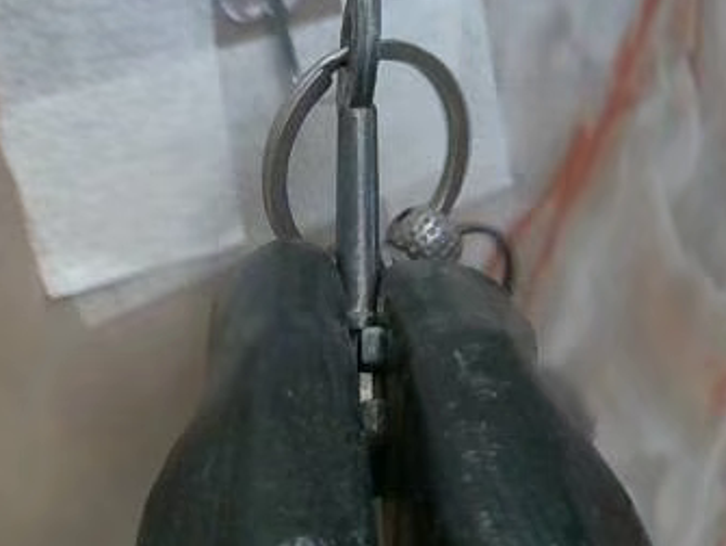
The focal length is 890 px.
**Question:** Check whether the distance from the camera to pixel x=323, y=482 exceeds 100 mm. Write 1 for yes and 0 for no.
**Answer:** 0

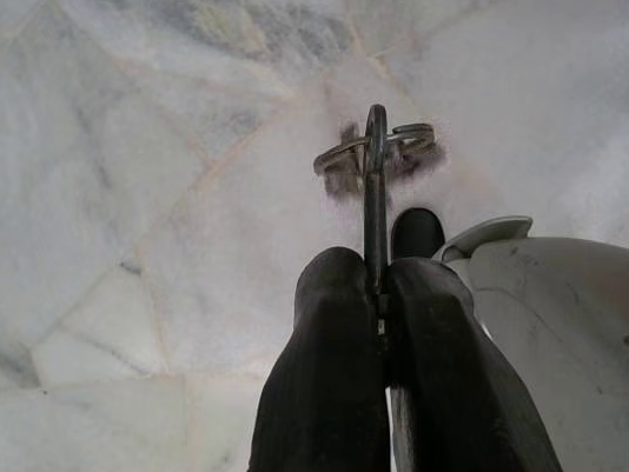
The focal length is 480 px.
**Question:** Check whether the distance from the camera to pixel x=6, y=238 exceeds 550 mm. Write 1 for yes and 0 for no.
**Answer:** 1

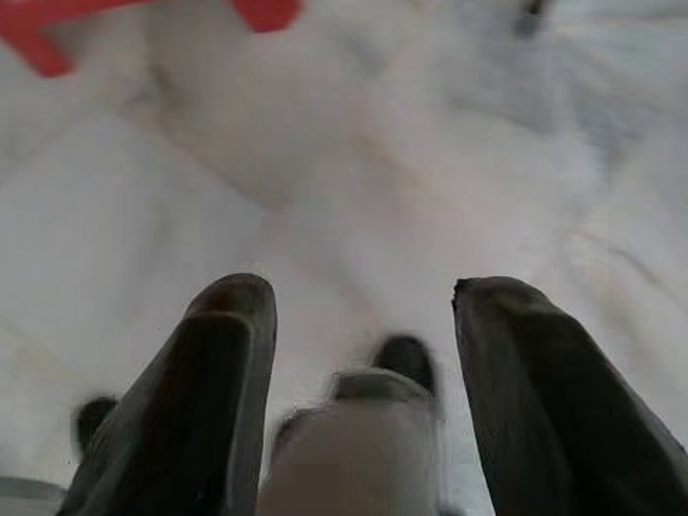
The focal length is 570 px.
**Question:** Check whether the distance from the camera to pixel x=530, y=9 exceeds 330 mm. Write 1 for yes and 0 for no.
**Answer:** 1

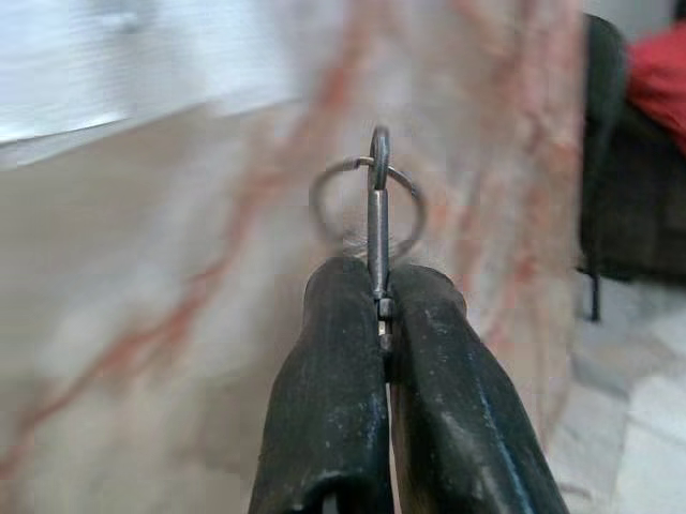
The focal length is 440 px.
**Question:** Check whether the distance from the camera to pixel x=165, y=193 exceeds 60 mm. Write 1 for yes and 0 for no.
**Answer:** 1

